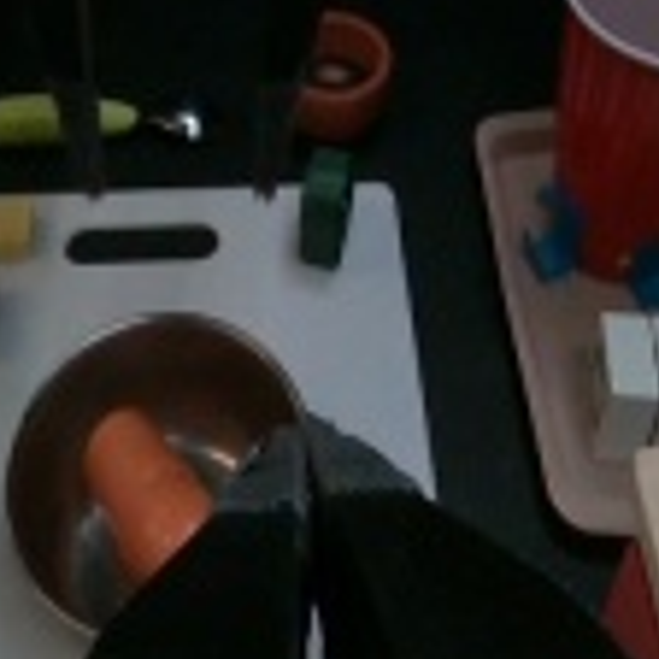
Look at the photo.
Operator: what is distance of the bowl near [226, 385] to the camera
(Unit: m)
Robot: The bowl near [226, 385] is at a depth of 0.396 metres.
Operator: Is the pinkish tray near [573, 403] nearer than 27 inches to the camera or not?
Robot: yep
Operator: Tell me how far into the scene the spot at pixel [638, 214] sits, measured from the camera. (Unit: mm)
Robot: In this image, the depth of the spot at pixel [638, 214] is roughly 452 millimetres.
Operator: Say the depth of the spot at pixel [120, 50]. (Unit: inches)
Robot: Seen from the camera, the spot at pixel [120, 50] lies at a depth of 22.8 inches.
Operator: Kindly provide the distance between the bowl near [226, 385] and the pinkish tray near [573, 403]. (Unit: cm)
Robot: The real-world distance between the bowl near [226, 385] and the pinkish tray near [573, 403] is approximately 16.4 centimetres.
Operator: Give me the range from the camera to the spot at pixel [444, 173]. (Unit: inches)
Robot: The spot at pixel [444, 173] sits 20.9 inches from the camera.
